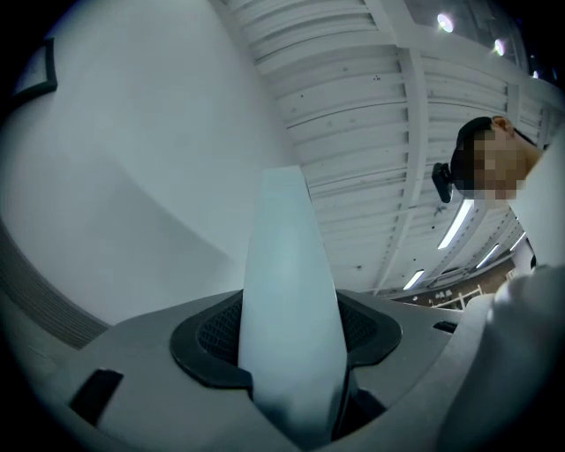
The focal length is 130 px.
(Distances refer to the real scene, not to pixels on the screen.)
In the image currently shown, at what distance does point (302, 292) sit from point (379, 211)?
6.947 ft

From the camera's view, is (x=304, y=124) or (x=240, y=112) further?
(x=304, y=124)

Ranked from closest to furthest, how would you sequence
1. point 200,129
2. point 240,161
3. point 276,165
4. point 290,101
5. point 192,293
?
point 192,293 < point 200,129 < point 240,161 < point 276,165 < point 290,101

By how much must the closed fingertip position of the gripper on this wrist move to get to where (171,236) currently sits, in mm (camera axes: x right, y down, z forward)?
(-207, -34, 83)

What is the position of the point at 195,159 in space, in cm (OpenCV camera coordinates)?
(-20.5, -15.1, 25.4)

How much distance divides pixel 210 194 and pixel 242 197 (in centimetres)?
12.2

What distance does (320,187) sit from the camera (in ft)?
5.250

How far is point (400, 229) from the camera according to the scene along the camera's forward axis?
1.674 metres

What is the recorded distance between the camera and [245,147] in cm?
45.7

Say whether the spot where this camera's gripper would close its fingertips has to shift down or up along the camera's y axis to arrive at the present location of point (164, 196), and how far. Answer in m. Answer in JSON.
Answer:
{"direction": "up", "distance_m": 0.105}

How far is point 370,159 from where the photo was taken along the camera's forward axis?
1.233 metres

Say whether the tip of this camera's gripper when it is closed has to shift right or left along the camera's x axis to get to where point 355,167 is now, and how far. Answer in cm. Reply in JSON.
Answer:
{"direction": "right", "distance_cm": 78.3}

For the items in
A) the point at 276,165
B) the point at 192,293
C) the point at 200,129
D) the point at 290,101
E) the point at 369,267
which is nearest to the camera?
the point at 192,293

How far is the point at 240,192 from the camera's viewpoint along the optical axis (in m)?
0.398

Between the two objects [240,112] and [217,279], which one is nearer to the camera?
[217,279]

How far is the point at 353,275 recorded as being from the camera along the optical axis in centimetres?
321.1

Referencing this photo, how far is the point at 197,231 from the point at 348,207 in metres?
1.850

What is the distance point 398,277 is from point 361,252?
2.100 metres

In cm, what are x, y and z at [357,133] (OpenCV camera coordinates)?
(71.7, -91.4, 108.3)

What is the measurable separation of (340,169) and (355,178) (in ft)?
0.753

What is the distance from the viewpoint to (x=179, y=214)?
213 mm

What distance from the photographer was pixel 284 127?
3.637 ft

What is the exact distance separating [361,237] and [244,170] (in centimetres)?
230.7

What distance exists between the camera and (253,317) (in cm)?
6.8

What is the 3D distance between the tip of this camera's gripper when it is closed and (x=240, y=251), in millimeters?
281

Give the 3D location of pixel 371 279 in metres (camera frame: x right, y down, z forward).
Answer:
(2.461, 1.553, 3.283)

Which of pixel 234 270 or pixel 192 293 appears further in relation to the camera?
pixel 234 270
